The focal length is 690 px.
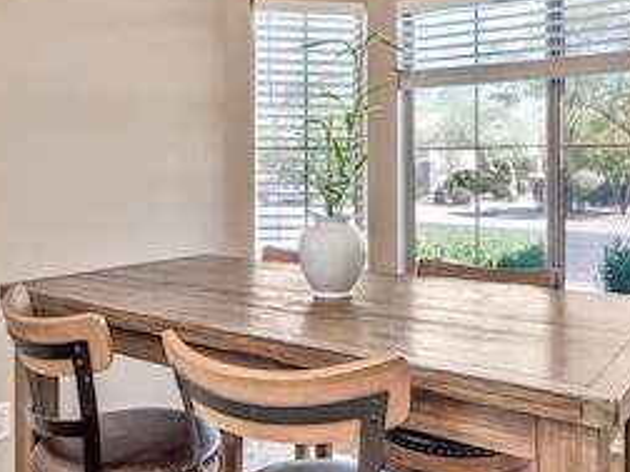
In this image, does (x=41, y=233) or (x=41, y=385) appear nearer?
(x=41, y=385)

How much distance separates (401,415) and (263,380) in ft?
0.76

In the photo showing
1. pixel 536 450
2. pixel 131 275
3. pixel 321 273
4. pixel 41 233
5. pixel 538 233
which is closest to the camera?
pixel 536 450

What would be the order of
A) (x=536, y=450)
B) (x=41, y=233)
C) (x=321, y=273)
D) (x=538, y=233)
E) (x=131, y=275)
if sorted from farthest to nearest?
(x=538, y=233)
(x=41, y=233)
(x=131, y=275)
(x=321, y=273)
(x=536, y=450)

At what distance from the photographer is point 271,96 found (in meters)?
3.57

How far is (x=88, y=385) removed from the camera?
1470mm

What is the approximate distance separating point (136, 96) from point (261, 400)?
2245 mm

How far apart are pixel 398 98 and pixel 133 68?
4.46 feet

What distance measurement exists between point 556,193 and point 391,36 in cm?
119

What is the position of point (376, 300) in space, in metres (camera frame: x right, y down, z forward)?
(0.16, 0.16, 1.76)

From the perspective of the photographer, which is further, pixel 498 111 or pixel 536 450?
pixel 498 111

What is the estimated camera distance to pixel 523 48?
10.5ft

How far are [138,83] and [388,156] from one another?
1311 mm

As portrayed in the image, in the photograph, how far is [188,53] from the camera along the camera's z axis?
3276 millimetres

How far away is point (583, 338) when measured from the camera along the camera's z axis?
1.38 meters

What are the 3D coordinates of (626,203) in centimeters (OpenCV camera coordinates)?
(139, -15, 305)

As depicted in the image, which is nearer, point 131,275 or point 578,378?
point 578,378

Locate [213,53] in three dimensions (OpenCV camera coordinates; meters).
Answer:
(-0.51, -0.93, 3.41)

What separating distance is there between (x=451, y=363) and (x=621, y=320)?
52cm

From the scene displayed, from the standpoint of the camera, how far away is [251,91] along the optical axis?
352cm

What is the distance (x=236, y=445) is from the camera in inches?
86.2

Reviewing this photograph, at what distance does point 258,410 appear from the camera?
1115mm

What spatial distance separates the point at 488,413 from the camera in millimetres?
1175
